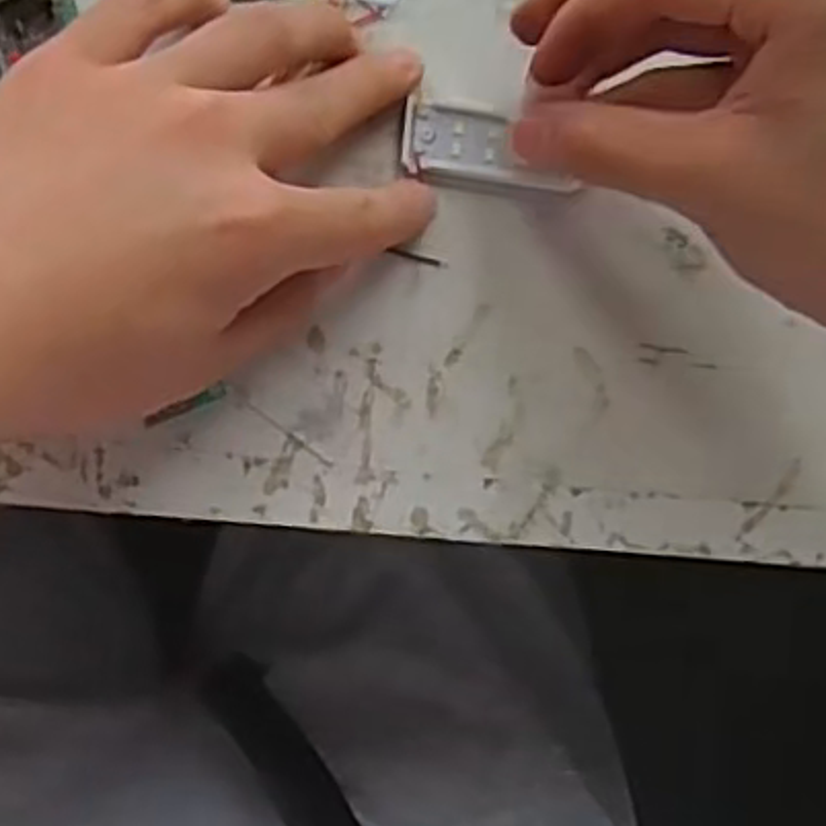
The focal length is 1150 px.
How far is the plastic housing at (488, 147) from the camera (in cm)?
33.1
